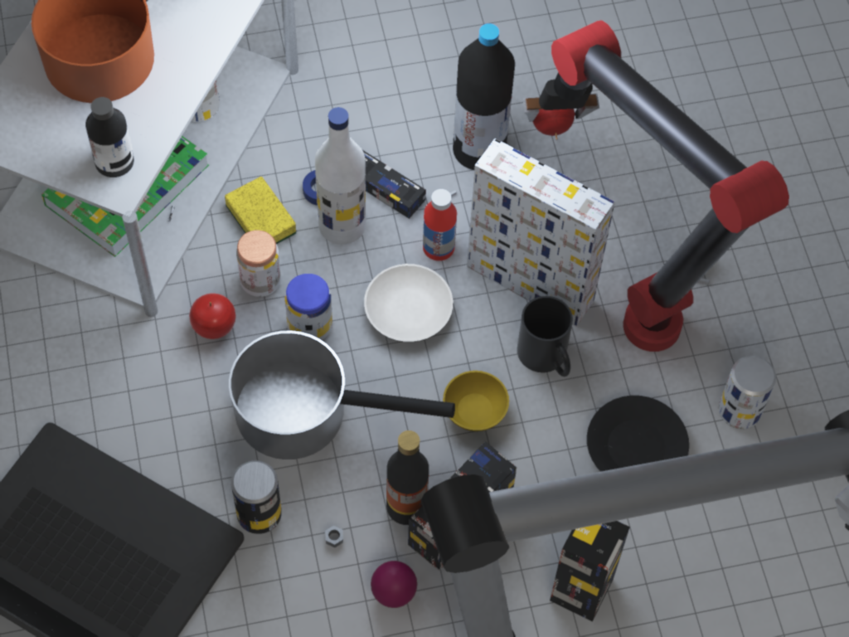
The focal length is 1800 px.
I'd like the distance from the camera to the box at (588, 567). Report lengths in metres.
approx. 2.43 meters

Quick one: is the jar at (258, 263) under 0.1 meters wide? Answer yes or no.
yes

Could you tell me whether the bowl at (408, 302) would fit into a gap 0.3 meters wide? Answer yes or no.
yes

